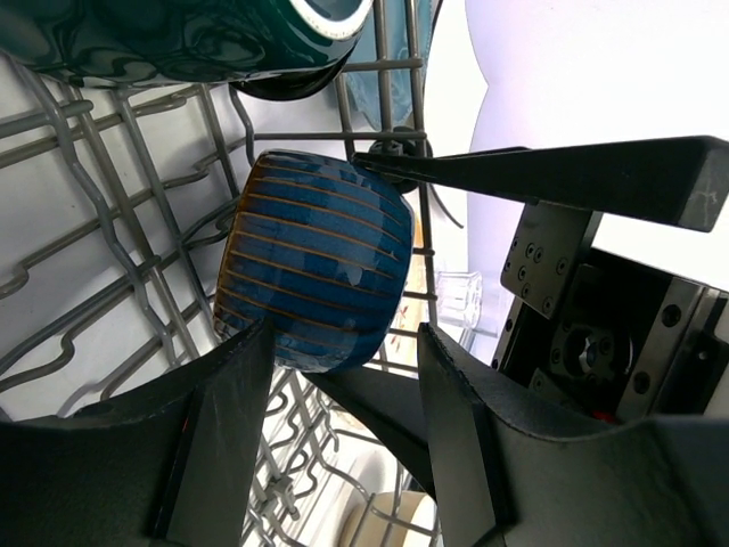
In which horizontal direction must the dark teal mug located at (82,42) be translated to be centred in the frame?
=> right
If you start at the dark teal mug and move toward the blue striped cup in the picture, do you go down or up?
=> down
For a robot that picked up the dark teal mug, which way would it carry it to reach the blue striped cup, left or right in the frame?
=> right
